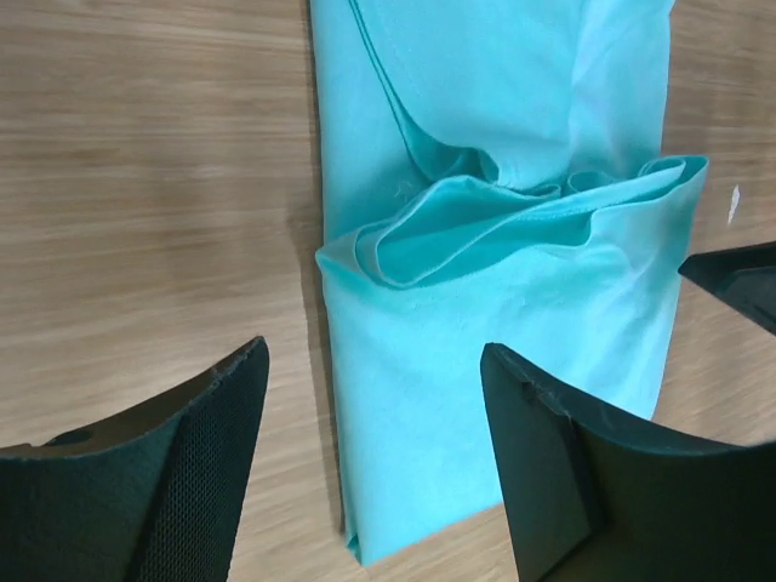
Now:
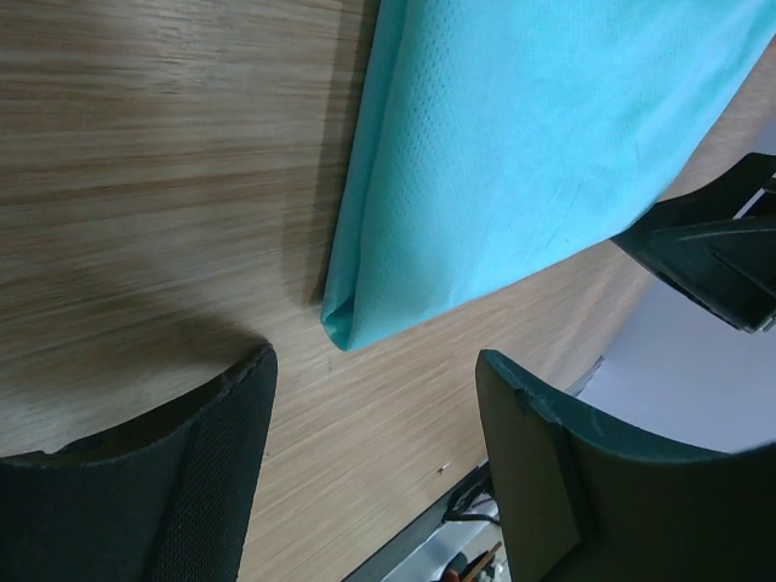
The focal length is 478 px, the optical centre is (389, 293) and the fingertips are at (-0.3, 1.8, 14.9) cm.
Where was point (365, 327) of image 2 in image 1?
[370, 540]
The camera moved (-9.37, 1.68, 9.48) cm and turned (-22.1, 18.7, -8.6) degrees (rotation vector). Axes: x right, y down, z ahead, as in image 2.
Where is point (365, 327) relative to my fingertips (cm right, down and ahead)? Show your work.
Same point in image 1: (370, 540)
Lens distortion: small
Corrected for the turn = (370, 540) rotated by (22.1, -18.7, 8.6) degrees = (193, 329)
Disparity in x = 193 − 365 = -172 px
Pixels from centre = 193 − 389 = -196 px
Depth = (focal length × move right − pixels from centre × move ahead) ÷ disparity = (478 × (-9.37) − (-196) × 9.48) ÷ (-172) = (-4478.86 − (-1858.08)) ÷ (-172) = -2620.78 ÷ (-172) = 15.2 cm
Right of the camera = (x − centre x) × depth ÷ focal length = (365 − 389) × 15.2 ÷ 478 = -0.8 cm
Down from the camera = (y − centre y) × depth ÷ focal length = (327 − 293) × 15.2 ÷ 478 = 1.1 cm
Offset = (right, down, depth) − fingertips = (-0.8, 1.1, 15.2) − (-0.3, 1.8, 14.9) = (-0.5, -0.7, 0.3) cm
Between the fingers? maybe
